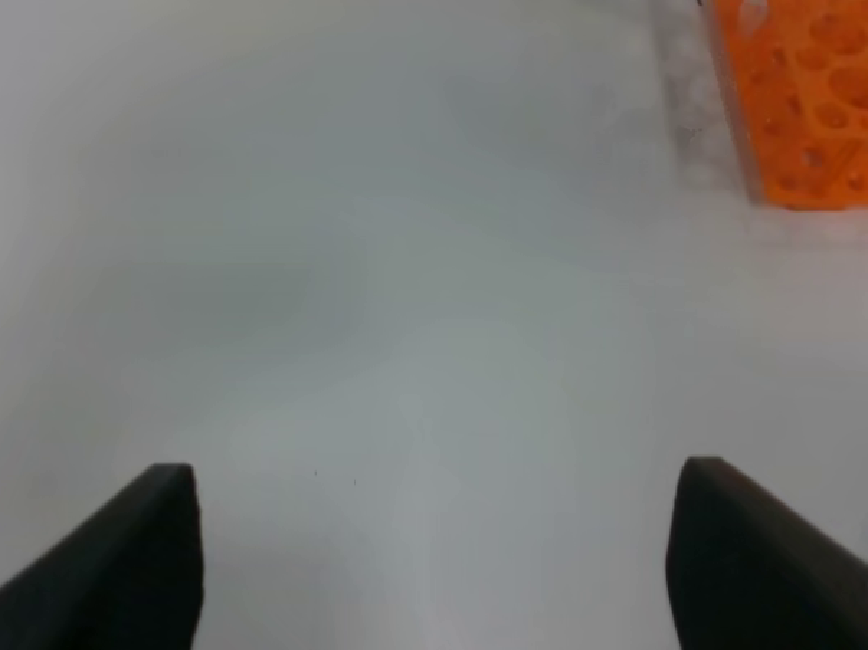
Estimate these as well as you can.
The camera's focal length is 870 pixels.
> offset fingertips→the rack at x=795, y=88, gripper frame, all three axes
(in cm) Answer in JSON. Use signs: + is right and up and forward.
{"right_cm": 17.0, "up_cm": 1.2, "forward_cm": 30.4}
